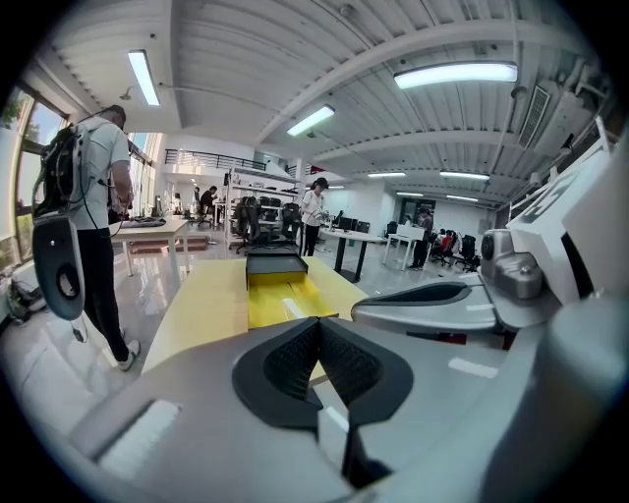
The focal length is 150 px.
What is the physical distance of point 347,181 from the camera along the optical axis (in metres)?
8.817

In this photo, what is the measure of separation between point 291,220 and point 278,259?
4.915m

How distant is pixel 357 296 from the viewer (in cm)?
82.1

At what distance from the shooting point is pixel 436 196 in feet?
26.299

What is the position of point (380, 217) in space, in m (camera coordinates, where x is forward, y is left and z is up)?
(8.448, -3.726, 1.837)

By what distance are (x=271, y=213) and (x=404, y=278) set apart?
5762 millimetres

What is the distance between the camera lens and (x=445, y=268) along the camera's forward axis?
643.1 cm

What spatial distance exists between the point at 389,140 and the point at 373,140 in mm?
640

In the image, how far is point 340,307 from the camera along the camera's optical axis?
0.703 metres

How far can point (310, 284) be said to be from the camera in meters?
0.750

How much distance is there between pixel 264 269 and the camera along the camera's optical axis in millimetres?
767

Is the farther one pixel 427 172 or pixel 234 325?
pixel 427 172

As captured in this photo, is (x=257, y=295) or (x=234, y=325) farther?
(x=257, y=295)

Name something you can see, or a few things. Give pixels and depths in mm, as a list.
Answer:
- box [274, 264]: 841 mm

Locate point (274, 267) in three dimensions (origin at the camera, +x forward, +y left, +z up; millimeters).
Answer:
(811, 247, -110)

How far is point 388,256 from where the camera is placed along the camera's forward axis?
6879mm

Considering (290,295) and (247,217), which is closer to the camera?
(290,295)

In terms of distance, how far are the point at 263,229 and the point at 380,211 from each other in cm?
689.1
